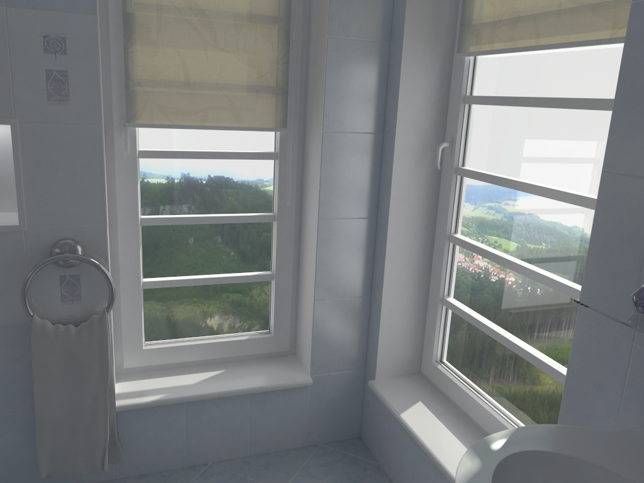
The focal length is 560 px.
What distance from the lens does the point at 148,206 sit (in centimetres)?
212

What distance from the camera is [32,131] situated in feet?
5.73

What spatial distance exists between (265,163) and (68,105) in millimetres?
752

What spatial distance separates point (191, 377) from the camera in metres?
2.25

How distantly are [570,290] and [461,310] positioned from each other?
54 cm

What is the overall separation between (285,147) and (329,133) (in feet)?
0.77

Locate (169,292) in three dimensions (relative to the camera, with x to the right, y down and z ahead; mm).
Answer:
(-611, 205, 2235)

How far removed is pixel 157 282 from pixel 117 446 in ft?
2.03

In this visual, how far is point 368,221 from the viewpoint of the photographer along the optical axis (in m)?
2.23

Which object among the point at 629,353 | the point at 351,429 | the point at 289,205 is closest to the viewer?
the point at 629,353

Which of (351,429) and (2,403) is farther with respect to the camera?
(351,429)

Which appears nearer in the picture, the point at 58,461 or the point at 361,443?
the point at 58,461

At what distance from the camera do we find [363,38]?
2.03 m

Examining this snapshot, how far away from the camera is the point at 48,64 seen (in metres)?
1.72

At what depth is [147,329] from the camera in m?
2.24

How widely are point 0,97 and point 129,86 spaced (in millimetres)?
416

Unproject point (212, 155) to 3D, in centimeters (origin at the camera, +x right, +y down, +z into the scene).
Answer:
(-42, -33, 215)

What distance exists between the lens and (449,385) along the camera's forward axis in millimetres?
2141

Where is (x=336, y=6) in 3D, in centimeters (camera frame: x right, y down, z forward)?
(5, -83, 197)

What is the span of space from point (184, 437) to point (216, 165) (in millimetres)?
1073

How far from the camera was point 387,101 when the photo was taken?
212 cm

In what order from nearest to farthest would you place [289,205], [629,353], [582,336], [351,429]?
1. [629,353]
2. [582,336]
3. [289,205]
4. [351,429]

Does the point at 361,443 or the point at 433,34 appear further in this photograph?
the point at 361,443
